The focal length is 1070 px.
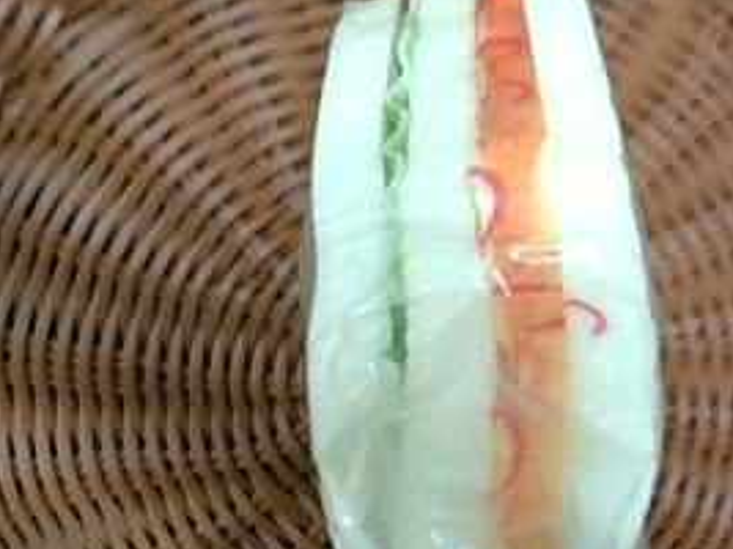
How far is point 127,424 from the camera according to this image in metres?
0.258

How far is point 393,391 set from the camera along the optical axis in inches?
5.57

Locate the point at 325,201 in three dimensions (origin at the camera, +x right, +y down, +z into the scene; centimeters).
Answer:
(-0.5, -1.0, 15.3)

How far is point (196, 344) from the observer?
0.841 ft

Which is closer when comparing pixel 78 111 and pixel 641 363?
pixel 641 363

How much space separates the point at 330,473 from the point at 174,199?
4.98 inches

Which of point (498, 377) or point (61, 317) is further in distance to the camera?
point (61, 317)

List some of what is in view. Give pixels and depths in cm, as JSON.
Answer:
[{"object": "wicker basket", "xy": [15, 262], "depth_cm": 25.9}, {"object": "wrapped sandwich", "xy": [484, 366], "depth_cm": 13.9}]

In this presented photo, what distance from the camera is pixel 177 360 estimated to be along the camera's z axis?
256mm

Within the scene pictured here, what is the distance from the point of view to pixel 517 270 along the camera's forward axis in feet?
0.465

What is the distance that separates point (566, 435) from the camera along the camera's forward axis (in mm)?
136

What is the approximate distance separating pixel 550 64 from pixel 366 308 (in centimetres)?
4.4

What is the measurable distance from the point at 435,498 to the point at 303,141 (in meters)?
0.129

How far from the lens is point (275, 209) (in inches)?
9.92

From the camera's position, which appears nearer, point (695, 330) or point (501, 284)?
point (501, 284)

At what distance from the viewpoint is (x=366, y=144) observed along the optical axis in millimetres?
154

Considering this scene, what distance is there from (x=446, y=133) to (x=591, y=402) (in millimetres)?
43

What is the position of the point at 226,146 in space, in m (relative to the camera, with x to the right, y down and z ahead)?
(-0.031, -0.029, 0.252)
